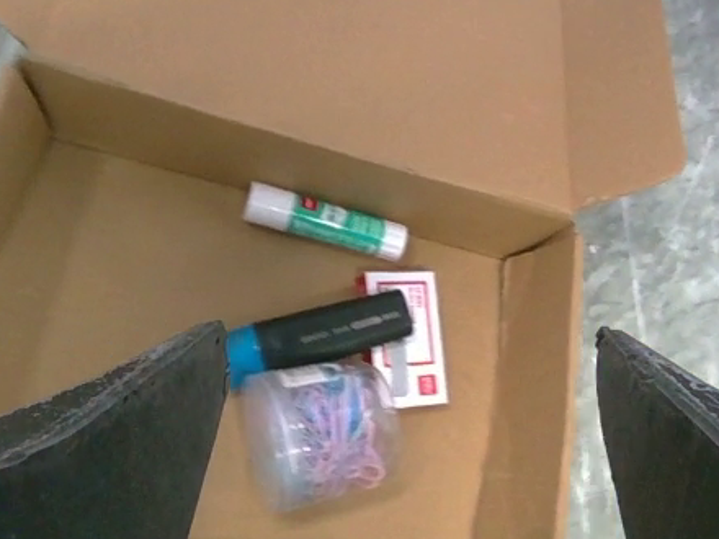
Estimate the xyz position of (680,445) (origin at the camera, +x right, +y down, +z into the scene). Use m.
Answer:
(0.043, 0.024, 0.091)

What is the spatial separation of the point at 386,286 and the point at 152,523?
247mm

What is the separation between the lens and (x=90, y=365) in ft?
1.058

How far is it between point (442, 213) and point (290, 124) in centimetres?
9.1

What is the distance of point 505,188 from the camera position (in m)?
0.341

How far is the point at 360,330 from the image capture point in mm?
334

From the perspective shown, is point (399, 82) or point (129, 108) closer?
point (129, 108)

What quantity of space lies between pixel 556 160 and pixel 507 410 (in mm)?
133

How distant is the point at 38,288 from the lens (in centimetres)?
32.4

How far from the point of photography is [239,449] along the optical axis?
0.332m

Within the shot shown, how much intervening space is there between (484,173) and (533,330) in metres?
0.085

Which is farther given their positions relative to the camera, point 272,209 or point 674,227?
point 674,227

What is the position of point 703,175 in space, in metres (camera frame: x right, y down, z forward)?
(0.239, -0.065, 0.464)

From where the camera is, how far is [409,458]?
0.354 meters

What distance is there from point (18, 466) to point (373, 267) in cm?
29.6

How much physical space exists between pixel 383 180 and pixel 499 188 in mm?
57

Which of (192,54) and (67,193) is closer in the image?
(192,54)

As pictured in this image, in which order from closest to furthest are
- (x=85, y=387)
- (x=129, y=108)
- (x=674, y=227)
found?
(x=85, y=387) → (x=129, y=108) → (x=674, y=227)

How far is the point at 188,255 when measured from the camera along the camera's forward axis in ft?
1.136

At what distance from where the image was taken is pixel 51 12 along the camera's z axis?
298 millimetres

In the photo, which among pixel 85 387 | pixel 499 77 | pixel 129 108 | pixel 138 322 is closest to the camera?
pixel 85 387

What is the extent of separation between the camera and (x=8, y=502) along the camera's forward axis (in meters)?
0.079

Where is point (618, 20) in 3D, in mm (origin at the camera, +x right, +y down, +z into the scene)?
(149, -143, 387)
